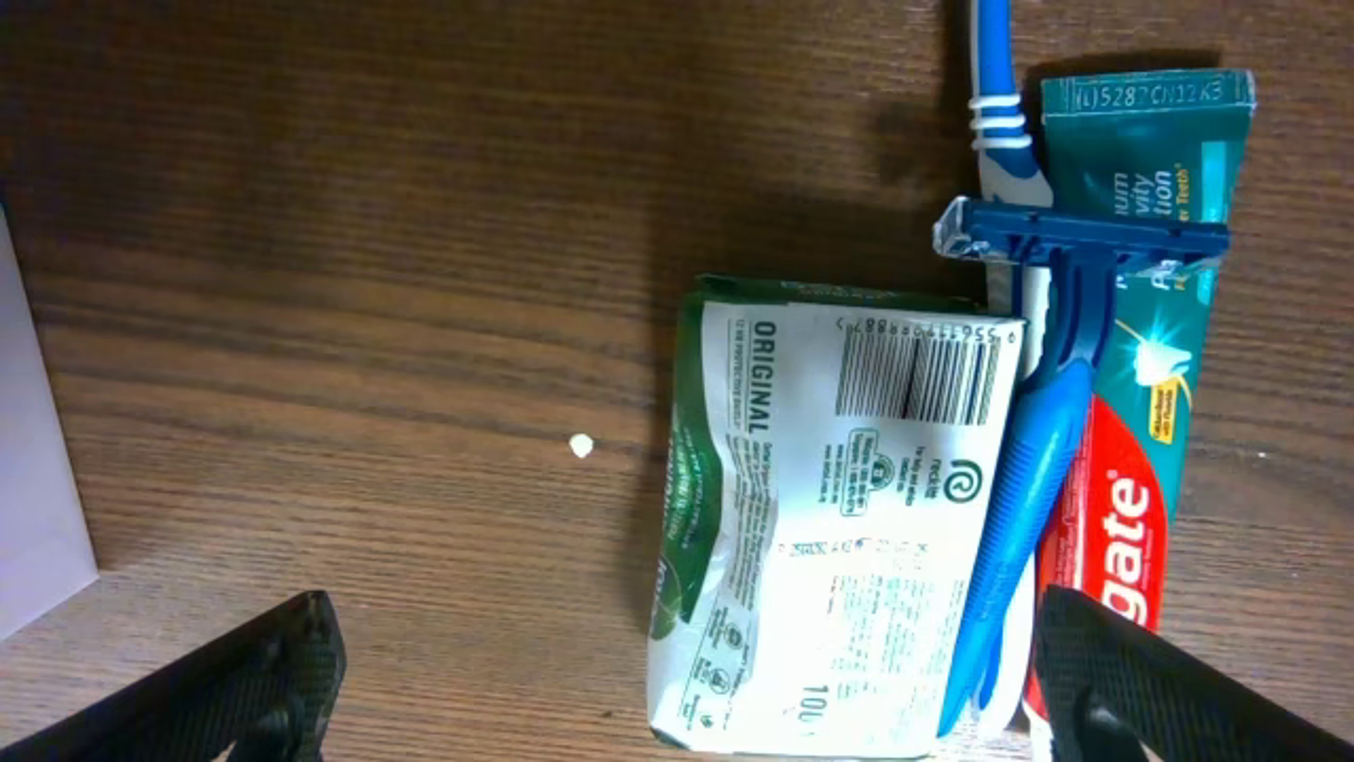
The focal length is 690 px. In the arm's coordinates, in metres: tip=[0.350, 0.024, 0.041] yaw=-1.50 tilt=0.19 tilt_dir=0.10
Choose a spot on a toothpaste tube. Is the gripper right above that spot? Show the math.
Toothpaste tube: at (1145, 130)
Going straight down, the gripper lands at: (672, 519)
Offset right in the picture ≈ 0.082 m
Offset up in the picture ≈ 0.071 m
Picture right, in the arm's axes = (cos(yaw), sin(yaw)) = (cos(-1.50), sin(-1.50)) = (0.071, -0.997)
Picture up, in the arm's axes = (-sin(yaw), cos(yaw)) = (0.997, 0.071)
Move = offset right × picture right + offset up × picture up = 0.082 × (0.071, -0.997) + 0.071 × (0.997, 0.071) = (0.077, -0.077) m
Goal = tip + move = (0.350, 0.024) + (0.077, -0.077) = (0.427, -0.053) m
Length of the move = √(0.077² + (-0.077)²) = 0.109 m
Lined up (within 0.02 m)? 0.109 ≥ 0.02, so no
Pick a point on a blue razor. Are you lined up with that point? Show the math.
Blue razor: at (1088, 250)
Going straight down, the gripper lands at: (672, 519)
Offset right in the picture ≈ 0.066 m
Offset up in the picture ≈ 0.051 m
Picture right, in the arm's axes = (cos(yaw), sin(yaw)) = (cos(-1.50), sin(-1.50)) = (0.071, -0.997)
Picture up, in the arm's axes = (-sin(yaw), cos(yaw)) = (0.997, 0.071)
Move = offset right × picture right + offset up × picture up = 0.066 × (0.071, -0.997) + 0.051 × (0.997, 0.071) = (0.056, -0.062) m
Goal = tip + move = (0.350, 0.024) + (0.056, -0.062) = (0.406, -0.038) m
Length of the move = √(0.056² + (-0.062)²) = 0.084 m
Lined up (within 0.02 m)? 0.084 ≥ 0.02, so no
